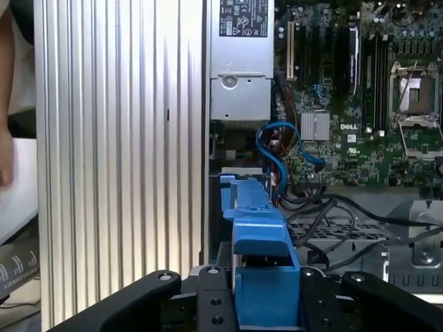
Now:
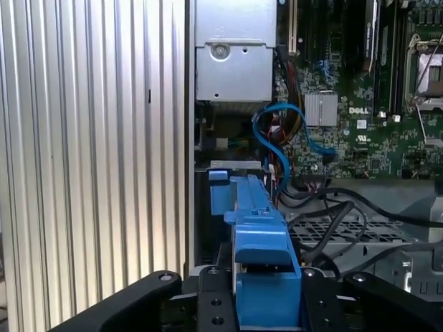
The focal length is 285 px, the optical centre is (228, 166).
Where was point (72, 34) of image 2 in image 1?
[104, 63]
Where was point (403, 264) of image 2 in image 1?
[382, 254]
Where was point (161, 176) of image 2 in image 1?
[177, 183]
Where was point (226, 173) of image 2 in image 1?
[233, 177]
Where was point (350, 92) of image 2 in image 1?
[341, 111]
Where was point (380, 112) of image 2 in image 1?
[367, 128]
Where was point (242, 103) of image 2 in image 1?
[247, 122]
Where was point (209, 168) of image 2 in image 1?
[220, 173]
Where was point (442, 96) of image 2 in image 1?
[422, 114]
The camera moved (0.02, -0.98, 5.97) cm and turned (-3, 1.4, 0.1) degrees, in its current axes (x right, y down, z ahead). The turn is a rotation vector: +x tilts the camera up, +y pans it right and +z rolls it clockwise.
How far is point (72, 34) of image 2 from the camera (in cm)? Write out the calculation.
In image 1: (104, 63)
Lens distortion: small
With the camera's turn undone = (104, 63) rotated by (3, -1.4, -0.1) degrees = (93, 45)
Parallax in x = 93 - 72 = 21 px
Pixels from centre = 93 - 228 = -135 px
Depth = (focal length * move right - pixels from centre * move ahead) / parallax = (285 * 0.02 - (-135) * 5.97) / 21 = (5.7 - (-805.95)) / 21 = 811.65 / 21 = 38.6 cm
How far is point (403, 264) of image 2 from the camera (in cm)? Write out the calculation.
In image 1: (382, 254)
Lens distortion: small
With the camera's turn undone = (382, 254) rotated by (3, -1.4, -0.1) degrees = (371, 237)
Parallax in x = 371 - 403 = -32 px
Pixels from centre = 371 - 228 = 143 px
Depth = (focal length * move right - pixels from centre * move ahead) / parallax = (285 * 0.02 - 143 * 5.97) / (-32) = (5.7 - 853.71) / (-32) = -848.01 / (-32) = 26.5 cm
